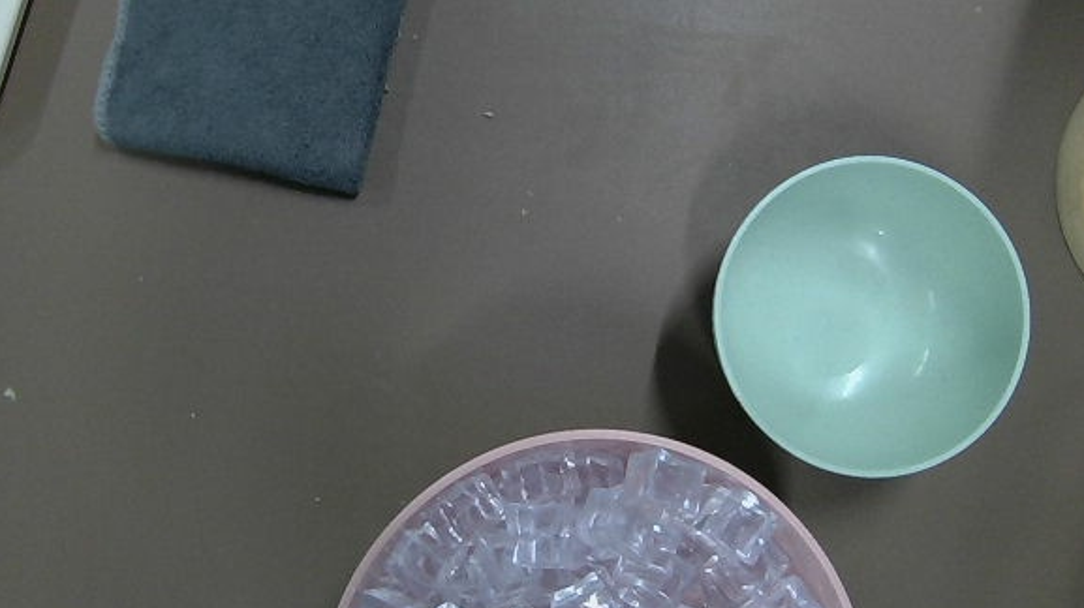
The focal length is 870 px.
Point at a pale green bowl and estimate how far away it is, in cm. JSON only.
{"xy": [874, 301], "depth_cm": 40.8}
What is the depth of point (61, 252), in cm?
40.4
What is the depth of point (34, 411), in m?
0.40
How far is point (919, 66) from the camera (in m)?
0.42
